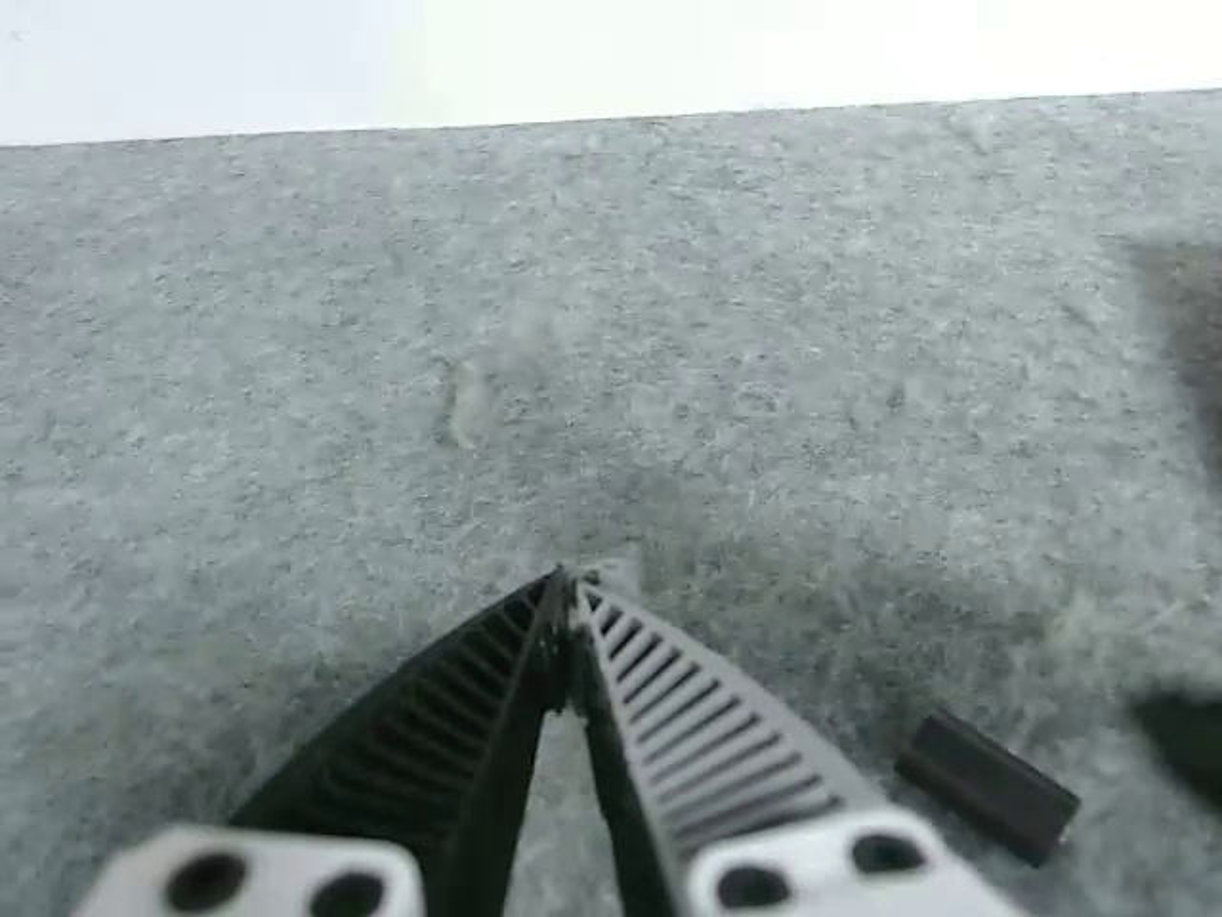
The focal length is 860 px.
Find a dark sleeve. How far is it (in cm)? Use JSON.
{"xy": [982, 782], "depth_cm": 18.0}
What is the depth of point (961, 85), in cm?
39.9
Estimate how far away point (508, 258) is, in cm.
34.4
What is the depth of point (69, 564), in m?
0.255
